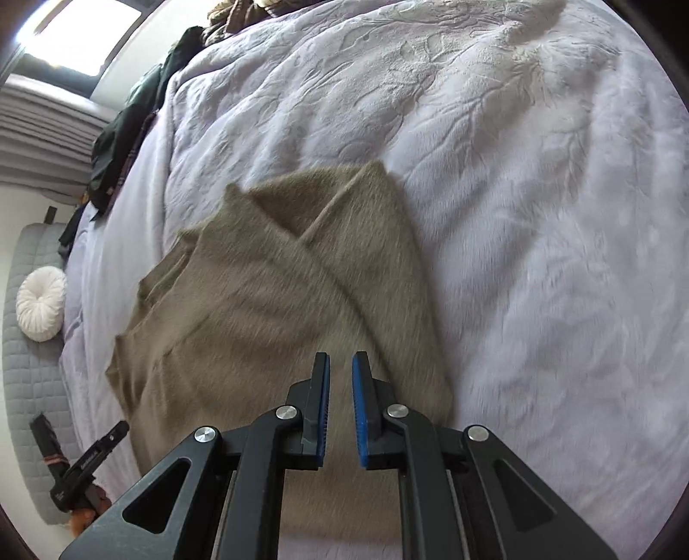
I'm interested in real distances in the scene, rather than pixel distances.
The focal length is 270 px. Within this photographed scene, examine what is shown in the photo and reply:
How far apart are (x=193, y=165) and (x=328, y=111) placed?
0.194 m

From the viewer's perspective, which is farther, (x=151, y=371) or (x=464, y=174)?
(x=151, y=371)

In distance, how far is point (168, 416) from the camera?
0.223 m

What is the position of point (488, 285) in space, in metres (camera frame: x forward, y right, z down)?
(0.120, 0.077, -0.004)

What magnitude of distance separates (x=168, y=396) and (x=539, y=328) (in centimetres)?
32.1

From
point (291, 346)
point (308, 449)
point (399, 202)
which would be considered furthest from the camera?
point (291, 346)

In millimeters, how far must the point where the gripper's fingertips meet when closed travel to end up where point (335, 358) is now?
22

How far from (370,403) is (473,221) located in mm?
107

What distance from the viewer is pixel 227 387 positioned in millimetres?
188

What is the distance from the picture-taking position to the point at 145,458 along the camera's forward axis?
0.249m

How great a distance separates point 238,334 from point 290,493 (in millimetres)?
127

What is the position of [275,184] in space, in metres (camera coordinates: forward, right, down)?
(0.181, -0.046, -0.081)

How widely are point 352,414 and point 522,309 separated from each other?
10.8 centimetres

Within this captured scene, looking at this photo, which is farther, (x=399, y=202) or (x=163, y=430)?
(x=163, y=430)

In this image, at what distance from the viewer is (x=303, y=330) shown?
0.541 feet

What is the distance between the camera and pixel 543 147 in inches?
4.14

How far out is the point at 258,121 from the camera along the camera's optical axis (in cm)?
20.6

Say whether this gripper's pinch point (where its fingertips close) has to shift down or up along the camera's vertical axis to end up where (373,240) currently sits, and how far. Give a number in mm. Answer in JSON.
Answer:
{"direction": "up", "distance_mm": 66}

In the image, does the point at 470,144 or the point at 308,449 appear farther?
the point at 470,144

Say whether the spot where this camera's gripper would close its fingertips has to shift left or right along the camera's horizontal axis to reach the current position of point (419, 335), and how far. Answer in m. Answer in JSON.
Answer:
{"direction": "right", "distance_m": 0.040}

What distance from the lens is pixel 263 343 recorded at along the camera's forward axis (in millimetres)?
178

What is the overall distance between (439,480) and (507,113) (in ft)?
0.632

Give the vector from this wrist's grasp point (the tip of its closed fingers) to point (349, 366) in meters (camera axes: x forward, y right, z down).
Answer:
(0.016, 0.005, 0.005)

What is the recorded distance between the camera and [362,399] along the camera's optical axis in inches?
3.27

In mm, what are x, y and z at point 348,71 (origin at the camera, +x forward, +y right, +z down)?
(164, 9, -186)

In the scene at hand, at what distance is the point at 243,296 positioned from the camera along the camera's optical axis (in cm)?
19.0

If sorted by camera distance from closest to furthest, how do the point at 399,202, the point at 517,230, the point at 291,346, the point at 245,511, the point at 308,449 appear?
the point at 245,511
the point at 308,449
the point at 517,230
the point at 399,202
the point at 291,346
